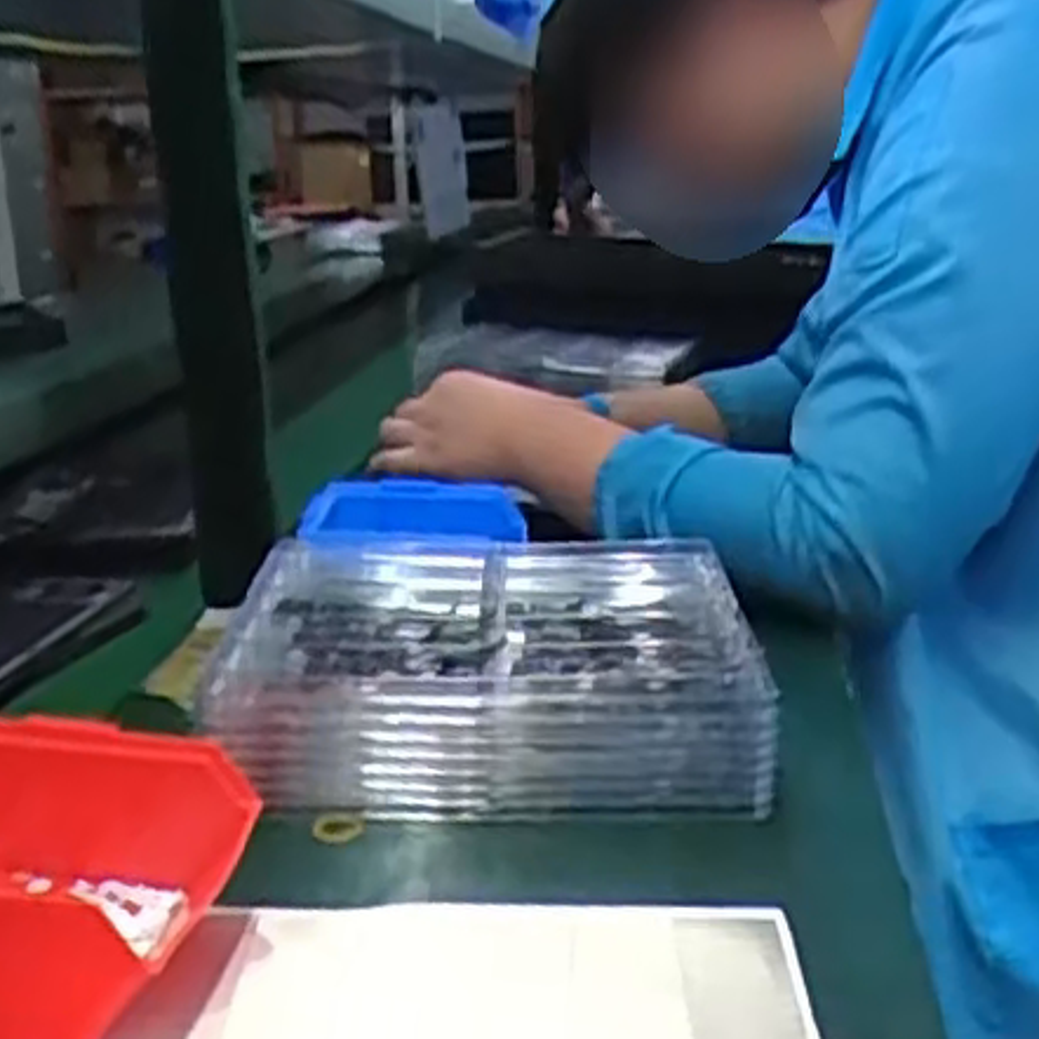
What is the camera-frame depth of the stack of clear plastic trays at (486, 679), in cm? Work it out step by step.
Edges: (200, 682), (775, 690)
Actual size across the view ≈ 29.5 cm
Apparent size = sqrt((775 - 200)^2 + (690 - 682)^2) = 575 px
Focal length ≈ 1400 px
Distance from the camera = focal length * actual size / apparent size = 1400 * 29.5 / 575 = 71.8 cm
